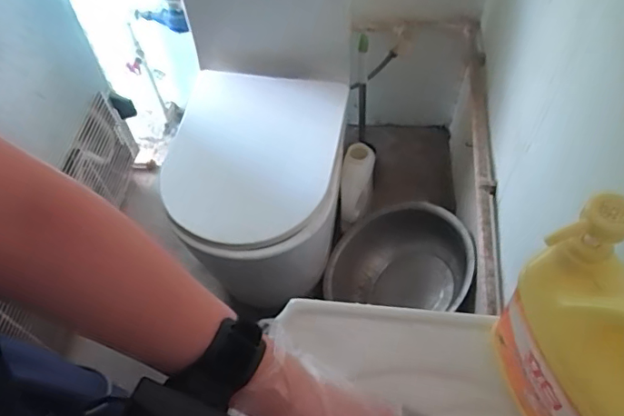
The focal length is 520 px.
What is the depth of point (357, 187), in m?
1.36
